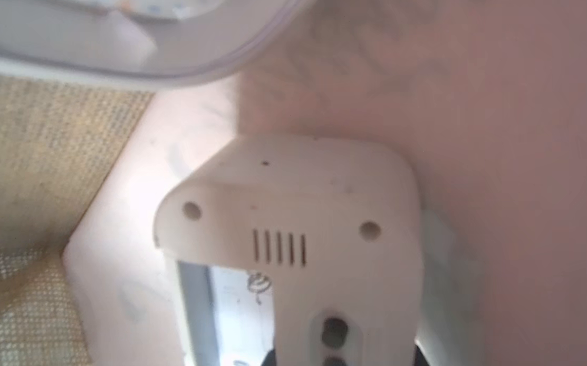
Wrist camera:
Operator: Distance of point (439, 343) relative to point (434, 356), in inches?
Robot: 0.2 in
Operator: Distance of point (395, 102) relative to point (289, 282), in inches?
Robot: 1.8 in
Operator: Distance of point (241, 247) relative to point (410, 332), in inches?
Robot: 1.4 in
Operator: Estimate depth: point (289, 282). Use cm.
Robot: 6.9 cm
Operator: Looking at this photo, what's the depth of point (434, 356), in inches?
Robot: 4.2 in
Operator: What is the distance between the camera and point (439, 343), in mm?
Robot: 104 mm
